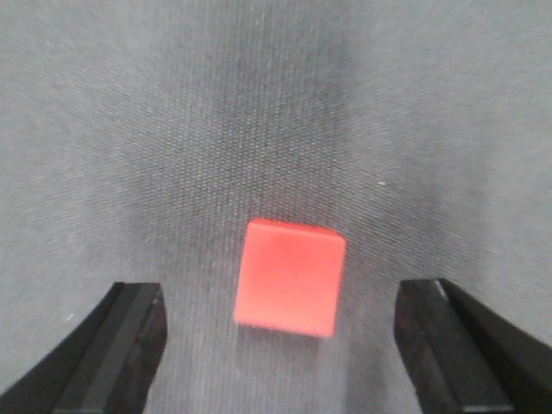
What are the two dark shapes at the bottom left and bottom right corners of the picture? the gripper's black fingers
Given the block at pixel (290, 276) and the spot at pixel (150, 341), return the one closer to the camera. The spot at pixel (150, 341) is closest.
Estimate the camera's range to the spot at pixel (183, 185). Somewhere near 18.0 centimeters.
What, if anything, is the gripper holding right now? Nothing, its fingers are open
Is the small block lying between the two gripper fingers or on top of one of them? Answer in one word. Between
